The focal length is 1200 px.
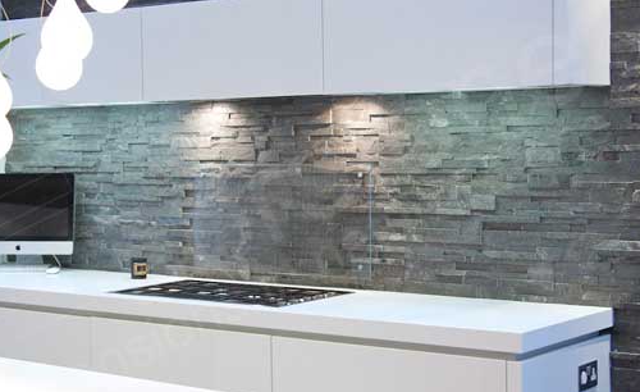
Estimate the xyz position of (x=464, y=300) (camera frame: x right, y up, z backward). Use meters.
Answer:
(0.53, -0.39, -4.52)

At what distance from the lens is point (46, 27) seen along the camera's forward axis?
2543 millimetres

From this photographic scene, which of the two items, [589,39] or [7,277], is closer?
[589,39]

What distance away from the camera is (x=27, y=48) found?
5.38 metres

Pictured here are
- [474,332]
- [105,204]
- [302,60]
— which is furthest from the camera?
[105,204]

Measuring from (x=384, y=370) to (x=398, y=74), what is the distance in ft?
3.55

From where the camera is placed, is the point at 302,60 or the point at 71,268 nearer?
the point at 302,60

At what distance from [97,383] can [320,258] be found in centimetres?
239

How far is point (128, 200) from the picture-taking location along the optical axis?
553 cm

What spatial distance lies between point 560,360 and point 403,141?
1.16 m

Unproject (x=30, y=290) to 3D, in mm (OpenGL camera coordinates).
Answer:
(-1197, -389, -4882)

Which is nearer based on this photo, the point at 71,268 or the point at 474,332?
the point at 474,332

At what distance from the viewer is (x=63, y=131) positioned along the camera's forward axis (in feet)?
18.8

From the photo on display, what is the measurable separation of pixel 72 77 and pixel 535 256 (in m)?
2.35

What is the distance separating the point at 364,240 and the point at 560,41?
122cm

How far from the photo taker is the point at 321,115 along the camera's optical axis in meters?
4.93

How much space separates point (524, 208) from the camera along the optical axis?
4.46m

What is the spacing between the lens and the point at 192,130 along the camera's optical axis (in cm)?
531

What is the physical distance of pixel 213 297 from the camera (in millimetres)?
4579

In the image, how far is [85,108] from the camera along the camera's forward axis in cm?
563

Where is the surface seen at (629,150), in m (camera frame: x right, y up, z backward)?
(1.06, 0.16, -4.23)

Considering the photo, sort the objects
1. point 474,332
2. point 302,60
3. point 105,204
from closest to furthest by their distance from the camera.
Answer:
point 474,332 → point 302,60 → point 105,204

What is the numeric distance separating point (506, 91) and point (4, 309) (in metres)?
2.25
